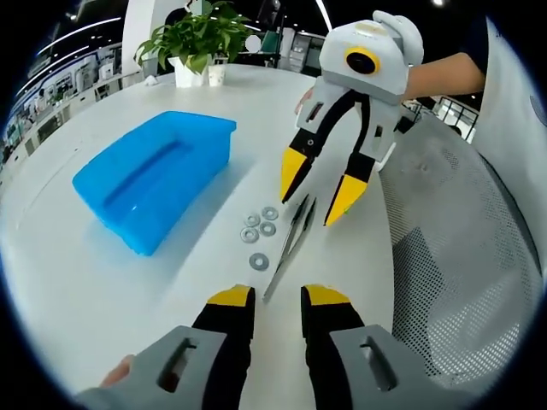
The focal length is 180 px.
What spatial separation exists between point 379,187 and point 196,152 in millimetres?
259

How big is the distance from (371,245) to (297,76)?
1.336 m

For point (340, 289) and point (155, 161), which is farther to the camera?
point (155, 161)

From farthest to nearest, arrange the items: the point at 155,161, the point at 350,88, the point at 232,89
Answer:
the point at 232,89 → the point at 155,161 → the point at 350,88

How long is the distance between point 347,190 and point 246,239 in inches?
3.72

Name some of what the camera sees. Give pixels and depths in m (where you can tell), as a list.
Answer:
- tweezers [291, 243]: 0.158 m
- mesh chair [444, 257]
- washers [269, 229]: 0.164 m
- container [163, 225]: 0.131 m

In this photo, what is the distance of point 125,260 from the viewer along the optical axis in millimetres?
111

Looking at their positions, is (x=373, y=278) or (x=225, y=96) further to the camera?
(x=225, y=96)

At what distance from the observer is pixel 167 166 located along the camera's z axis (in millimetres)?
195

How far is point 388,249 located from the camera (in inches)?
6.74

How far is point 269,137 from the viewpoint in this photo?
0.283 metres

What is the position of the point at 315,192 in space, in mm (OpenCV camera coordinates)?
(48, -16, 211)

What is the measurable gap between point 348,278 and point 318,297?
2.61 inches

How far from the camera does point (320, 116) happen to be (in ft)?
0.473

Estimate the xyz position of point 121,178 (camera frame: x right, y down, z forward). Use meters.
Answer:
(-0.188, -0.034, 0.158)

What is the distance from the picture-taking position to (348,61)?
0.308 feet

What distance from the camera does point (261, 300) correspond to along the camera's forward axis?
12.0 centimetres

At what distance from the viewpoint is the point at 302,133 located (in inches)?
5.93
